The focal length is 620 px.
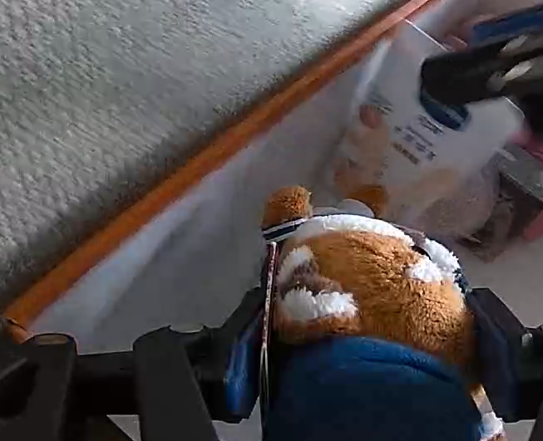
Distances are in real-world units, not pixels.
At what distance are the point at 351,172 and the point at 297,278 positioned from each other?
0.147 metres

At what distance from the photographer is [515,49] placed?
157 millimetres

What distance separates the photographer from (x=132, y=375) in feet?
0.315

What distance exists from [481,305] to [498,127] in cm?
12.2

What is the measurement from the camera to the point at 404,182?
0.834 feet

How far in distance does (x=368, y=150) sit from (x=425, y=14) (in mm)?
61

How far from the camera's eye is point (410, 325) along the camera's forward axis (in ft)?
0.369

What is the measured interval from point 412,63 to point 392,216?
71 mm

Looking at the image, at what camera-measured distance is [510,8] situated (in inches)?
11.90

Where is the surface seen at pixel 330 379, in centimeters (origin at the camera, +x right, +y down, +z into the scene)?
(0.9, 2.6, 10.2)

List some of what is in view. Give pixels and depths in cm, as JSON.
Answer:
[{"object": "white packet", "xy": [440, 132], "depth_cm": 23.3}]

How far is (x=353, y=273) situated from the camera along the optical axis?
120mm

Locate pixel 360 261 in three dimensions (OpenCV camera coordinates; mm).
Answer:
(17, 8, 122)

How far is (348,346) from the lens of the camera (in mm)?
106

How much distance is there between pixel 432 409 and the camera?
0.333 feet
